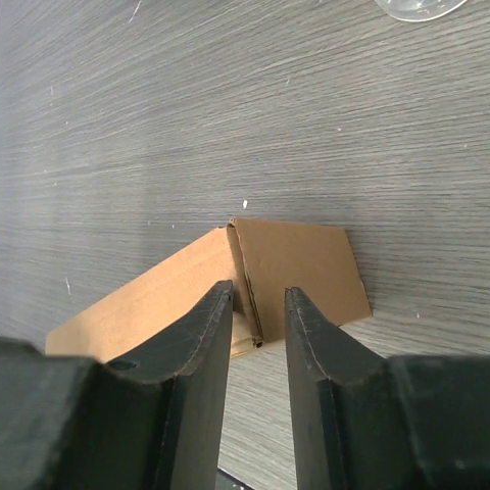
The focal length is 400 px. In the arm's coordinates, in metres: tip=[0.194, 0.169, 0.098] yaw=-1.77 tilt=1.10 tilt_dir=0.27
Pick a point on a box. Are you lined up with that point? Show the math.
Box: at (268, 257)
Going straight down, the gripper lands at: (262, 292)
Gap right in the picture ≈ -0.006 m
Gap up in the picture ≈ 0.014 m
Picture right, in the arm's axes = (cos(yaw), sin(yaw)) = (cos(-1.77), sin(-1.77)) = (-0.198, -0.980)
Picture up, in the arm's axes = (-sin(yaw), cos(yaw)) = (0.980, -0.198)
Move = gap right × picture right + gap up × picture up = -0.006 × (-0.198, -0.980) + 0.014 × (0.980, -0.198) = (0.015, 0.003) m
Target = tip + move = (0.194, 0.169) + (0.015, 0.003) = (0.209, 0.172) m
Distance to move = √(0.015² + 0.003²) = 0.015 m
Lined up (within 0.02 m)? 0.015 < 0.02, so yes
